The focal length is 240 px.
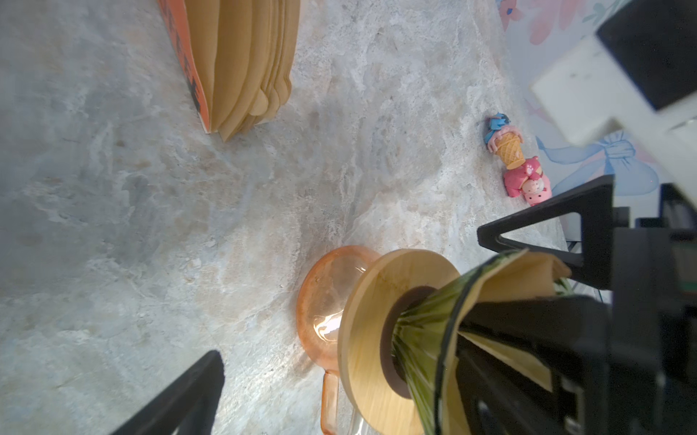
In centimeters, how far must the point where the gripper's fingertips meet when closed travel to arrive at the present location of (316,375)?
14.8

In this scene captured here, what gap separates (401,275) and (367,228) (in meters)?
0.112

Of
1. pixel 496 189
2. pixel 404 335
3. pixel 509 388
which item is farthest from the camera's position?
pixel 496 189

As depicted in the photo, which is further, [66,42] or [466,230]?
[466,230]

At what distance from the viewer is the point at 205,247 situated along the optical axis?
0.185 m

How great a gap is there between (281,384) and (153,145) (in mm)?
200

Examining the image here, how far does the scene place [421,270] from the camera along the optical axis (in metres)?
0.147

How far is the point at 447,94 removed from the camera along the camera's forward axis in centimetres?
31.4

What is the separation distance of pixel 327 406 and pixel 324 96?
0.249 m

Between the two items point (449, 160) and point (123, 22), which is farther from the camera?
point (449, 160)

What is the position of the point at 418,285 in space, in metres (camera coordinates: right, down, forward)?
(0.045, 0.035, 0.145)

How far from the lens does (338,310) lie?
231 mm

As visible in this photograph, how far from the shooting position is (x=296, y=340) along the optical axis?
0.695ft

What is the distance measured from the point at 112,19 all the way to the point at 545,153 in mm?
612

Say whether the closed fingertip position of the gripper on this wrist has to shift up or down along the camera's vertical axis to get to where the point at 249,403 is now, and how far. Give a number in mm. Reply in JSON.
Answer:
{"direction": "down", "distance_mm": 83}

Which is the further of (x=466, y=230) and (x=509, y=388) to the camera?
(x=466, y=230)

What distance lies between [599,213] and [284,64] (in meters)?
0.216

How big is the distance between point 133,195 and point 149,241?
0.101 feet

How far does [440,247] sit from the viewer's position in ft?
0.969

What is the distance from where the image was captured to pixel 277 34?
6.14 inches

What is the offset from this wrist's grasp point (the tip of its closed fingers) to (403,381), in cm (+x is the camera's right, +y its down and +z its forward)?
(3.5, 3.3, 4.3)

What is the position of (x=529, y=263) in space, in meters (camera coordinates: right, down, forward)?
(0.076, 0.015, 0.099)

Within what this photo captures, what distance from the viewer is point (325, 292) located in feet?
0.742

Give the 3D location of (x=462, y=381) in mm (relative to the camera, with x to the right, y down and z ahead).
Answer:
(44, 55, 90)

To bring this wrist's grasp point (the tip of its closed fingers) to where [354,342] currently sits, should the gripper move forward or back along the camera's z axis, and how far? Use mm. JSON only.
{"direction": "forward", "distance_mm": 31}

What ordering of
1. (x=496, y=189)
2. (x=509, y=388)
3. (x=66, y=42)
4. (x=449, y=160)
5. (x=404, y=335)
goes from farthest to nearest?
1. (x=496, y=189)
2. (x=449, y=160)
3. (x=66, y=42)
4. (x=404, y=335)
5. (x=509, y=388)

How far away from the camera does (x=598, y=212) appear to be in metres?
0.143
